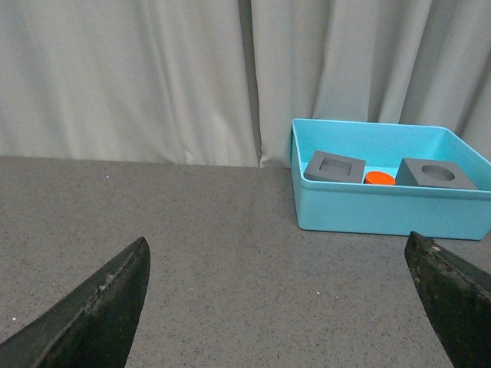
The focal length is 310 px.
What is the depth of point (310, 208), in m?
0.475
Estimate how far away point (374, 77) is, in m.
0.585
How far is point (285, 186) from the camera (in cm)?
61.6
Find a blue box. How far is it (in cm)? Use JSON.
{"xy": [348, 207], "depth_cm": 46.6}
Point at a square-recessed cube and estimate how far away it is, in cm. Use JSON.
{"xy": [326, 166], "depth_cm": 52.6}
